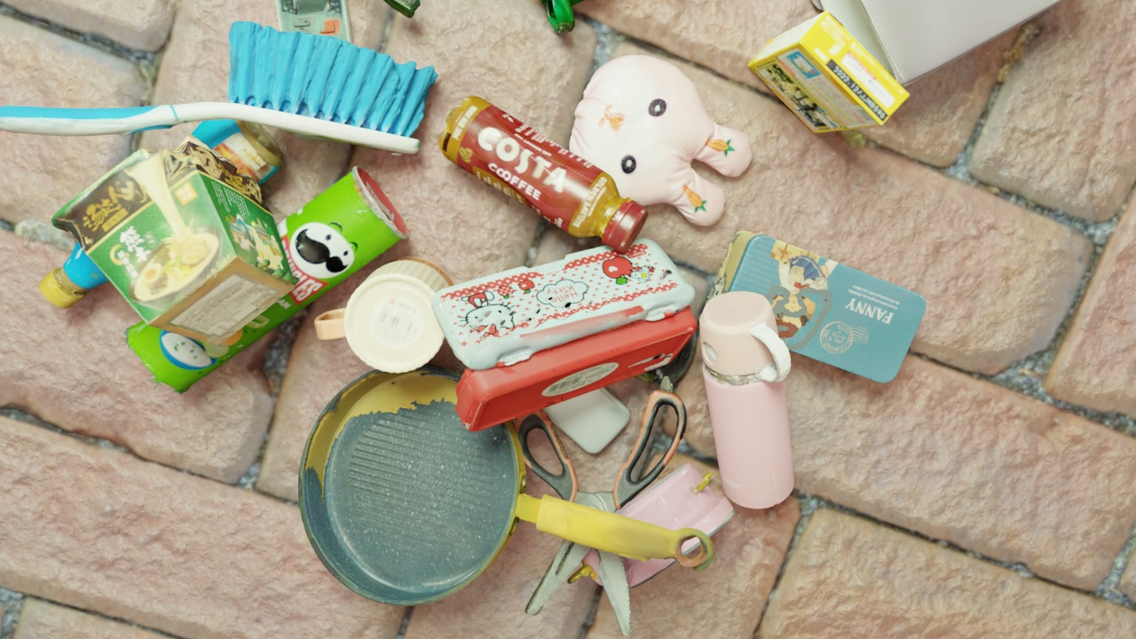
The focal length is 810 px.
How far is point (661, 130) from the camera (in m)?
0.659
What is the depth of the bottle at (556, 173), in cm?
65.5
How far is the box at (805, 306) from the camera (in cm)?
71.5
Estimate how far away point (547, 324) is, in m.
0.596
